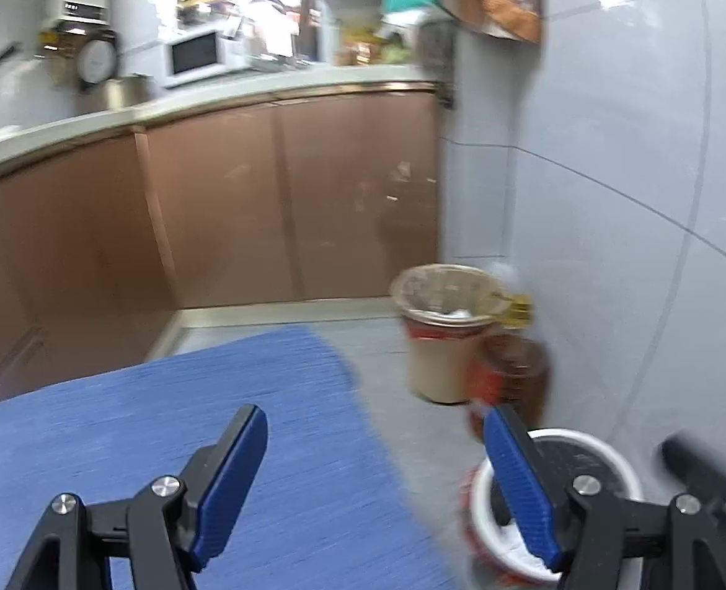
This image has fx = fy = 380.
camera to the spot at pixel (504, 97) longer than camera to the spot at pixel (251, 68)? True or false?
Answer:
false
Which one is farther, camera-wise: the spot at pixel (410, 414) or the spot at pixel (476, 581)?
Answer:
the spot at pixel (410, 414)
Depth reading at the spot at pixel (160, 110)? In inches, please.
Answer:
around 36.3 inches
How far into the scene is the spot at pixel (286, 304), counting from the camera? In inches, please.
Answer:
around 49.5 inches
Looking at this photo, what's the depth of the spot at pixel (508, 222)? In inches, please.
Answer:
around 36.7 inches
